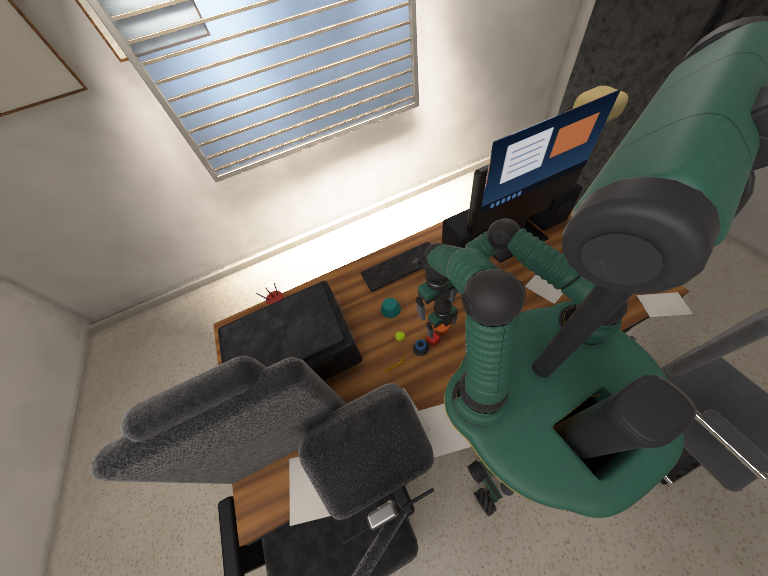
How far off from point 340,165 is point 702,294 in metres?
3.06

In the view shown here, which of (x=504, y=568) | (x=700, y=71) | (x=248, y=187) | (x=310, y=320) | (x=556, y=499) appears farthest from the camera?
(x=248, y=187)

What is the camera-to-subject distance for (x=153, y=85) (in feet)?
5.50

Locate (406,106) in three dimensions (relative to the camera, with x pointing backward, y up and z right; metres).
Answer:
(-2.401, 1.506, 0.187)

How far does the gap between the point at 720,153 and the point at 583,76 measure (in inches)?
91.67

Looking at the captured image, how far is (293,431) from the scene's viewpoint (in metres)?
1.04

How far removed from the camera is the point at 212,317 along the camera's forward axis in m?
2.62

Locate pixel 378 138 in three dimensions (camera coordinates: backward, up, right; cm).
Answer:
(-269.0, 139.0, -5.1)

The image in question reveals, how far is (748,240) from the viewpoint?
7.430 feet

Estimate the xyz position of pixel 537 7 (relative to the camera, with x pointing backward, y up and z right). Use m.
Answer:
(-2.457, 2.382, 1.303)

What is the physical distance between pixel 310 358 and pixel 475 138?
3.05 m

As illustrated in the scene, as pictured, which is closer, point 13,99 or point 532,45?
point 13,99

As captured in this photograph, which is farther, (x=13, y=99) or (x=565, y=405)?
(x=13, y=99)

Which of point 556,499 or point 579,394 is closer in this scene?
point 556,499

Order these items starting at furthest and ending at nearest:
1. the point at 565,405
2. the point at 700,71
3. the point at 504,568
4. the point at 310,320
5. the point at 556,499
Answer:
the point at 504,568
the point at 310,320
the point at 565,405
the point at 556,499
the point at 700,71

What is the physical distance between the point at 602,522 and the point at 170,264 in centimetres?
365.4

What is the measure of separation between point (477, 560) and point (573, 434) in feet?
4.33

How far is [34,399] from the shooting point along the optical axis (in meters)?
2.06

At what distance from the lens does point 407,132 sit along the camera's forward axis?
277.2cm

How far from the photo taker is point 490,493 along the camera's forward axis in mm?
1522

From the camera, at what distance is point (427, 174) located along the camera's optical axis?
3.24 metres

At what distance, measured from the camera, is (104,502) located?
188.4 centimetres

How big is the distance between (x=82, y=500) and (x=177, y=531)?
768mm
